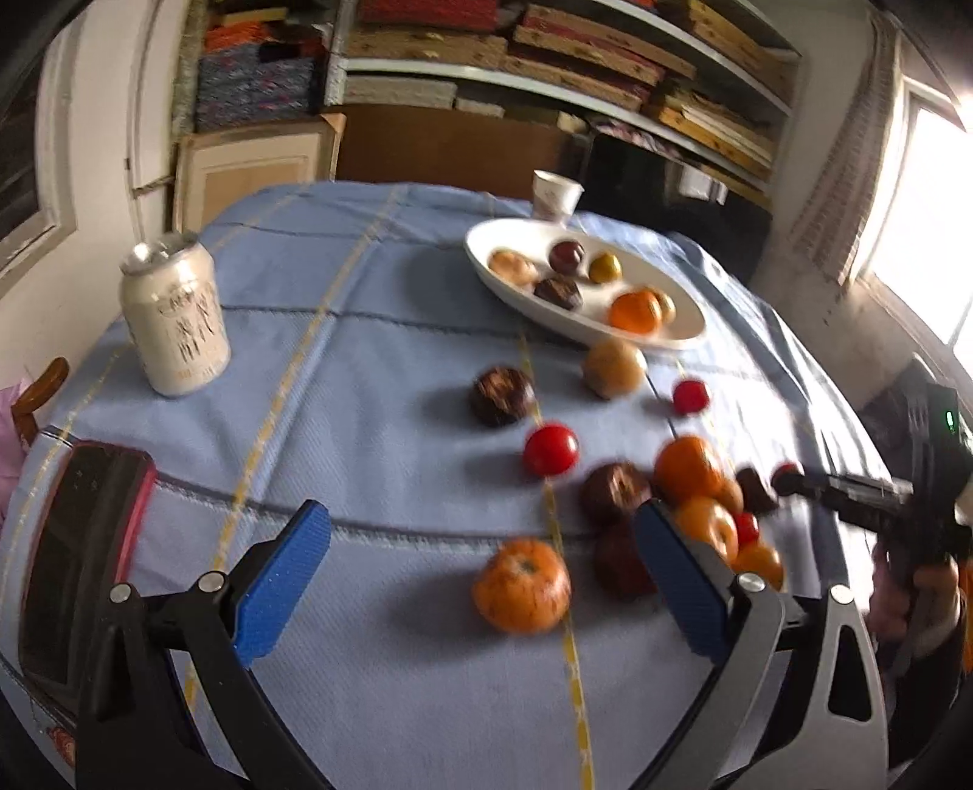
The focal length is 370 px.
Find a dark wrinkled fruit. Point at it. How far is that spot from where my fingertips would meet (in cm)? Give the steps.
Where the fingertips would meet: at (480, 498), depth ≈ 13.1 cm
Dark wrinkled fruit: at (502, 396), depth ≈ 21.1 cm
Ahead = object depth - fingertip depth = 21.1 - 13.1 = 8.0 cm
Right of the fingertips ≈ 1.2 cm
Down from the fingertips ≈ -3.7 cm
Distance = √(ahead² + right² + down²) = √(8.0² + 1.2² + (-3.7)²) = 8.9 cm
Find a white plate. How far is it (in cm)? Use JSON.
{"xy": [528, 237], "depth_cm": 41.2}
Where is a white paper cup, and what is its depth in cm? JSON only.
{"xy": [555, 193], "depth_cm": 46.7}
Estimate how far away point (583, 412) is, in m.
0.24
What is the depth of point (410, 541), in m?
0.16
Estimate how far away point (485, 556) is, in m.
0.16
